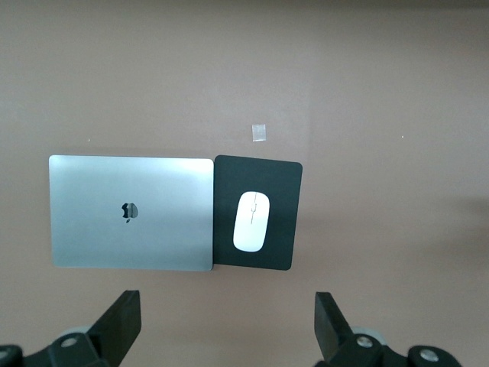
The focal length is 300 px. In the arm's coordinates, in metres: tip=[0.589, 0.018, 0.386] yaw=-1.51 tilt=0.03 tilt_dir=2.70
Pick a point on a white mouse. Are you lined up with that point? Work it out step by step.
White mouse: pixel (254, 206)
Spot straight below the gripper: (244, 196)
Gap right in the picture ≈ 0.017 m
Gap up in the picture ≈ -0.018 m
Picture right, in the arm's axes = (cos(yaw), sin(yaw)) = (cos(-1.51), sin(-1.51)) = (0.061, -0.998)
Picture up, in the arm's axes = (-sin(yaw), cos(yaw)) = (0.998, 0.061)
Move = gap right · picture right + gap up · picture up = 0.017 · (0.061, -0.998) + (-0.018) · (0.998, 0.061) = (-0.017, -0.018) m
Target = tip + move = (0.589, 0.018) + (-0.017, -0.018) = (0.572, 0.000) m
Length of the move = √((-0.017)² + (-0.018)²) = 0.025 m
Lined up (within 0.02 m)? 0.025 ≥ 0.02, so no
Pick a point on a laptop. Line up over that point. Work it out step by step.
Laptop: pixel (126, 212)
Spot straight below the gripper: (244, 196)
Gap right in the picture ≈ -0.217 m
Gap up in the picture ≈ -0.025 m
Picture right, in the arm's axes = (cos(yaw), sin(yaw)) = (cos(-1.51), sin(-1.51)) = (0.061, -0.998)
Picture up, in the arm's axes = (-sin(yaw), cos(yaw)) = (0.998, 0.061)
Move = gap right · picture right + gap up · picture up = -0.217 · (0.061, -0.998) + (-0.025) · (0.998, 0.061) = (-0.038, 0.215) m
Target = tip + move = (0.589, 0.018) + (-0.038, 0.215) = (0.551, 0.233) m
Length of the move = √((-0.038)² + 0.215²) = 0.218 m
Lined up before the move (within 0.02 m)? 0.218 ≥ 0.02, so no
